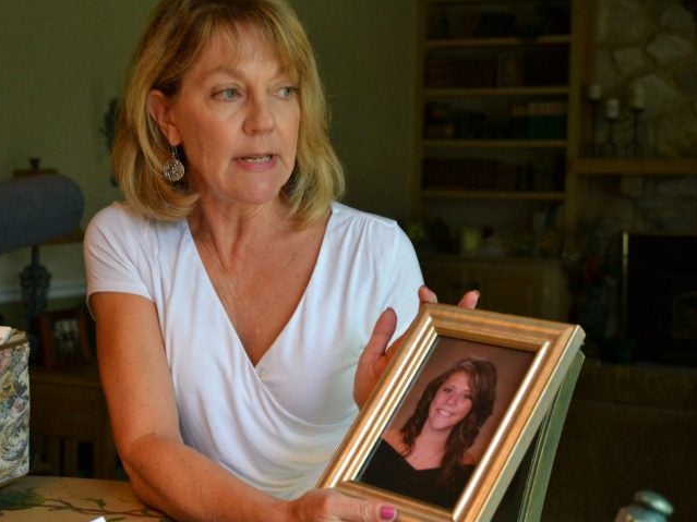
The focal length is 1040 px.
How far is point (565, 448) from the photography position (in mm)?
2561

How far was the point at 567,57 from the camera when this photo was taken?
23.3 ft

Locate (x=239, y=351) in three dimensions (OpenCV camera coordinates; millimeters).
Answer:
(-150, 125, 1429)

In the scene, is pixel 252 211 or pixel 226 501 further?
pixel 252 211

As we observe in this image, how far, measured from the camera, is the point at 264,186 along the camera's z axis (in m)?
1.40

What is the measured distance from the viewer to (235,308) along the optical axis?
1.49 m

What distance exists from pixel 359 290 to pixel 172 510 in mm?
449

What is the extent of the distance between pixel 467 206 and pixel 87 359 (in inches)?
180

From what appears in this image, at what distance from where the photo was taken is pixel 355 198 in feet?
22.4

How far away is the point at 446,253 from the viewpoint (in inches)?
289

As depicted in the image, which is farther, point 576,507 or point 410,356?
point 576,507

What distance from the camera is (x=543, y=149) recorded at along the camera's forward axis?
24.2 feet

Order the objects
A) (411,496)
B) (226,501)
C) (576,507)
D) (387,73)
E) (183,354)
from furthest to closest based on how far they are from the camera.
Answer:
(387,73) > (576,507) > (183,354) > (226,501) > (411,496)

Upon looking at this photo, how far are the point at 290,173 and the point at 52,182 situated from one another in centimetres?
108

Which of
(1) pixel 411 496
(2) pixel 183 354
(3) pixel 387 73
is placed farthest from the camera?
(3) pixel 387 73

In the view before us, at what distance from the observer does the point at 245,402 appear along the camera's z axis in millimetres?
1422

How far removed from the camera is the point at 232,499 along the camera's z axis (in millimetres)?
1116

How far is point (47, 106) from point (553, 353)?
354 cm

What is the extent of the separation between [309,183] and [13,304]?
9.09 ft

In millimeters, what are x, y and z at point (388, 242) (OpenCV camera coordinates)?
(59, -27, 1513)

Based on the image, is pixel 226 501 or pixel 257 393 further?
pixel 257 393

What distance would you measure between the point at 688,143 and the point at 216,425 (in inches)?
242

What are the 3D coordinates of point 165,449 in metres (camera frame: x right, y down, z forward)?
(-0.22, 0.22, 1.23)
